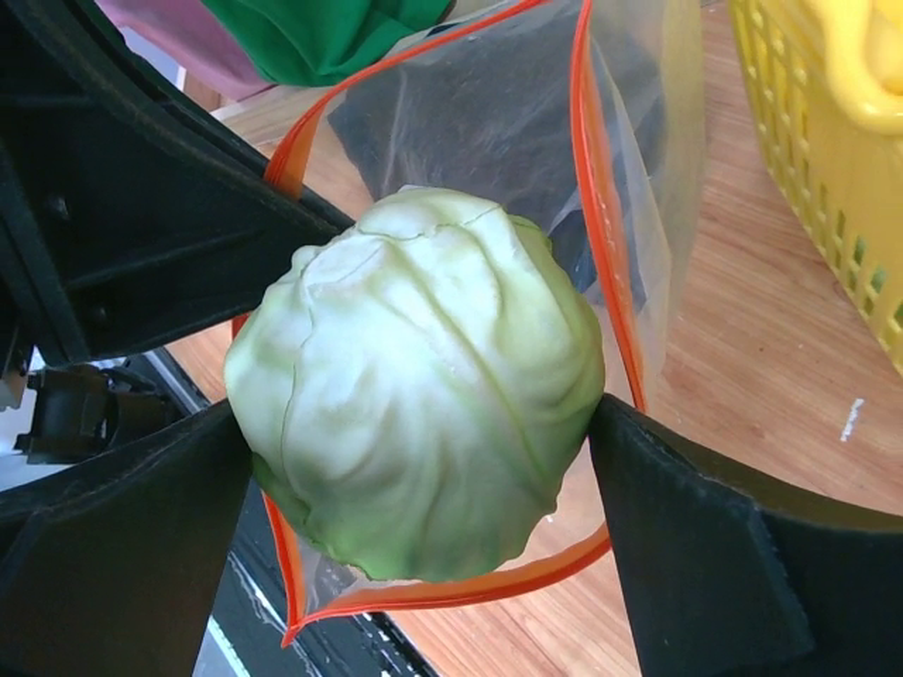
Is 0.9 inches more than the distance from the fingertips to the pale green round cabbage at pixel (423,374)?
No.
